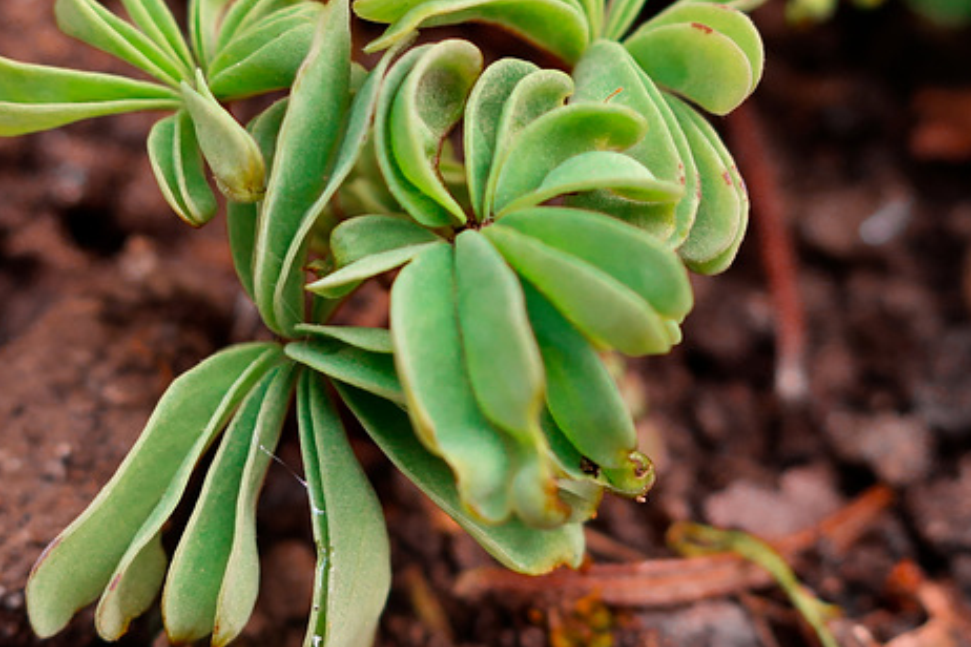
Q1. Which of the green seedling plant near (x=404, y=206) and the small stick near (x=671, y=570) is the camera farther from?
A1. the small stick

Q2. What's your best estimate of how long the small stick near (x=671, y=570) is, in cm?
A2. 2.8 cm

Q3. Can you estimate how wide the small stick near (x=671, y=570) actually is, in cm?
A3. 0.3 cm

